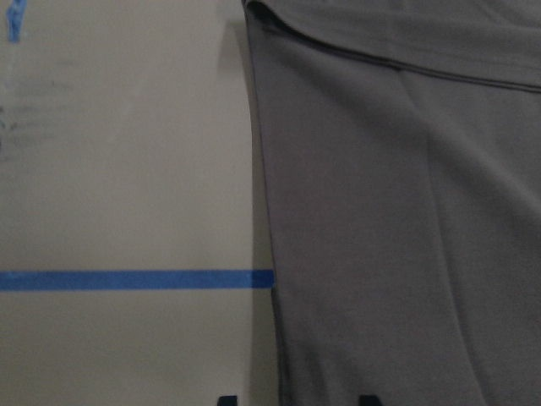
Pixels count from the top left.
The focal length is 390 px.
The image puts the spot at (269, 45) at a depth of 261 millimeters.
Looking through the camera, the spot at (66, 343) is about 186 millimeters away.
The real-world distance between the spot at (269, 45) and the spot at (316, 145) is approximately 78 millimeters.
